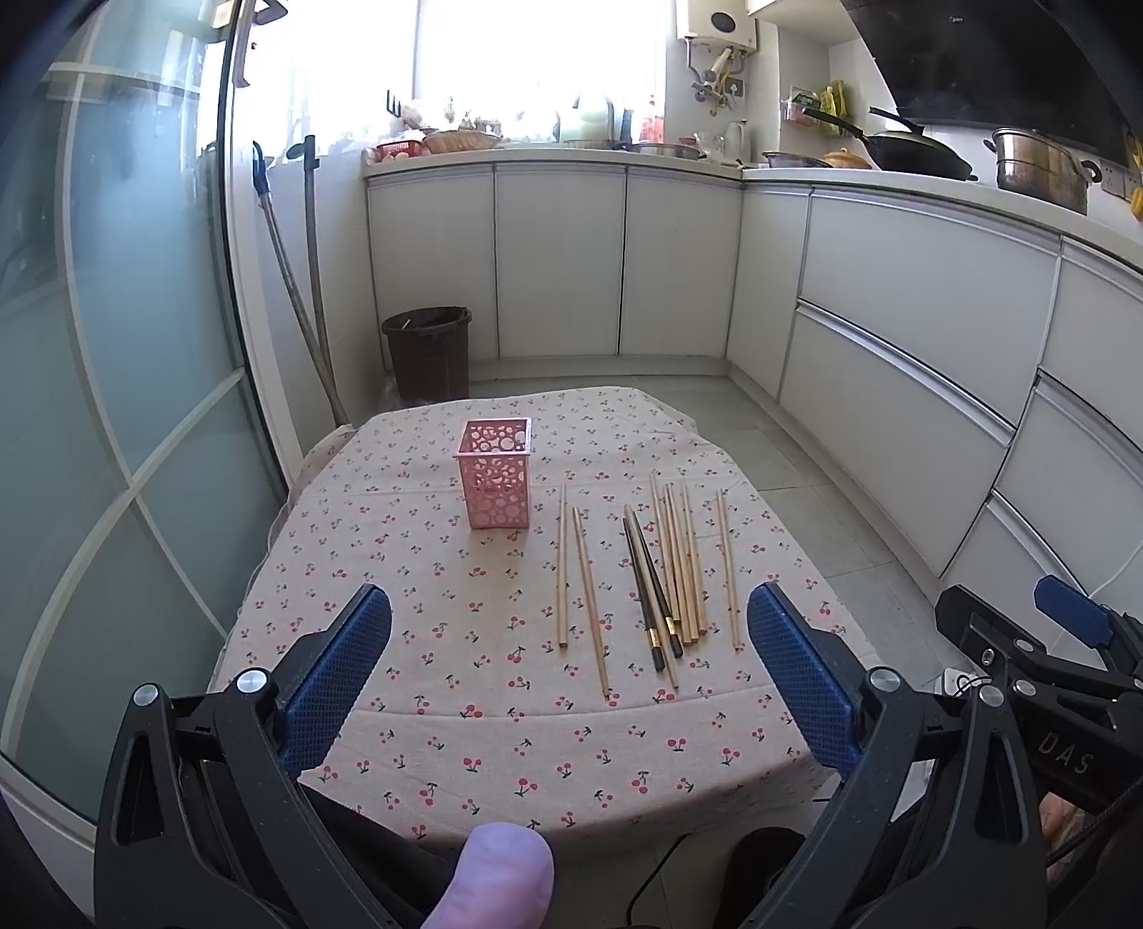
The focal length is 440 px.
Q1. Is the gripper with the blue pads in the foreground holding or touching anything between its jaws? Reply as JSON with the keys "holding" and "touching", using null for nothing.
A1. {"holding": null, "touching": null}

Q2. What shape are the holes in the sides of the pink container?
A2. Round, like circles

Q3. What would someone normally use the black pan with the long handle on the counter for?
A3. It is normally used for frying or cooking food on a stove.

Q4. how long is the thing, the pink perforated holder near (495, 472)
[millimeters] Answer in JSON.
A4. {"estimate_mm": 123}

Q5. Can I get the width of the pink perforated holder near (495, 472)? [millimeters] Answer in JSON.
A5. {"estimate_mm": 71}

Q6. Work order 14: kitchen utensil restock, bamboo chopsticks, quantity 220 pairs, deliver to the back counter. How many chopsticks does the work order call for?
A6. 220 pairs

